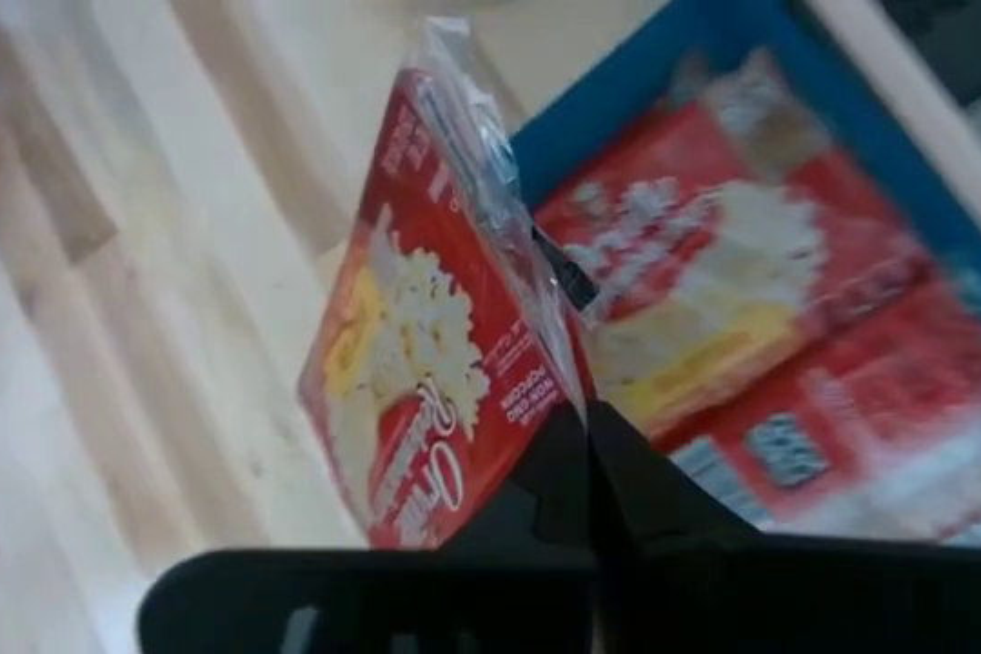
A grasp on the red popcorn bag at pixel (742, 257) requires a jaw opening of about 10.4 cm.
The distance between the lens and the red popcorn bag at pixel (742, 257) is 20.2 cm.
